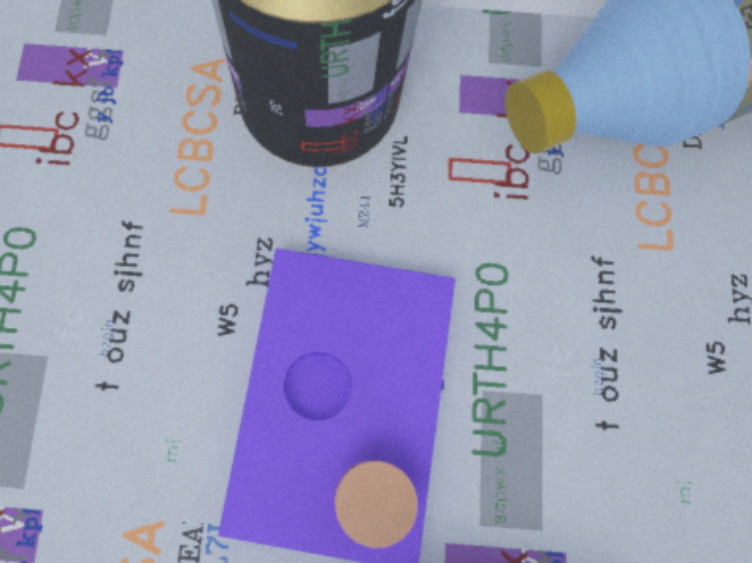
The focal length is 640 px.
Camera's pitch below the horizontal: 75°
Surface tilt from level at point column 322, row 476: 0°
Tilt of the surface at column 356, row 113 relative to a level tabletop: 90°
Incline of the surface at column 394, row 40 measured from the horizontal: 90°
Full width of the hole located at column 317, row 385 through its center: 0.027 m
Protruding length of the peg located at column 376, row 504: 0.019 m
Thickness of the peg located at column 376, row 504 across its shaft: 0.029 m
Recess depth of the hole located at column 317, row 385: 0.006 m
